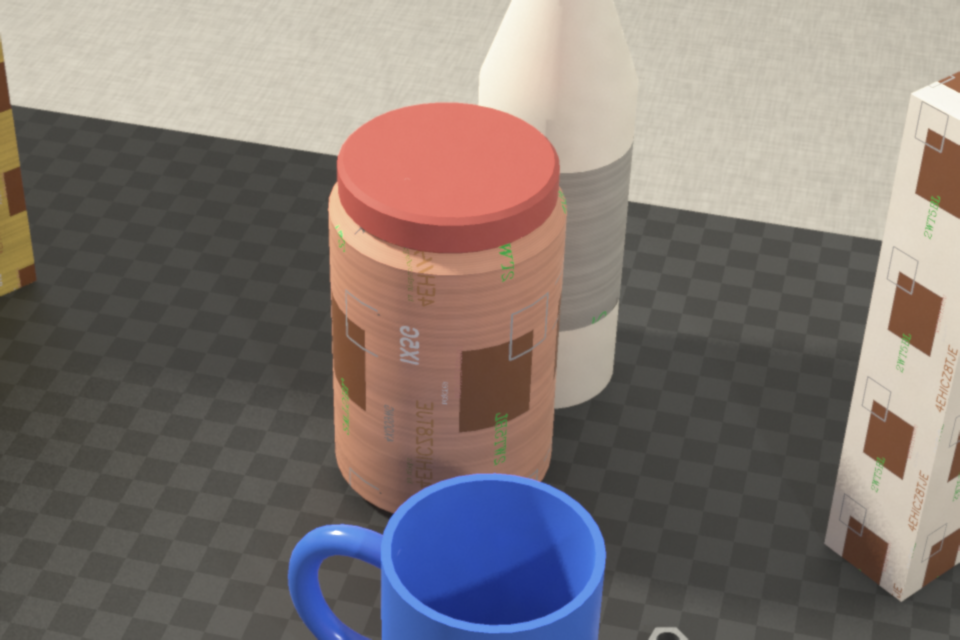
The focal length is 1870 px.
the mug at <468, 565> camera range	63 centimeters.
depth order the spot at <850, 365> vs the jar at <444, 298> - farther	The spot at <850, 365>.
camera-to-spot at <921, 54> distance	282 centimeters.
farther from lens, the spot at <942, 225> or the spot at <613, 224>	The spot at <613, 224>.
est. distance the jar at <444, 298> to the mug at <468, 565>	9 centimeters.
estimated depth of the spot at <513, 463>	70 centimeters.
the spot at <504, 441> distance from lens	69 centimeters.
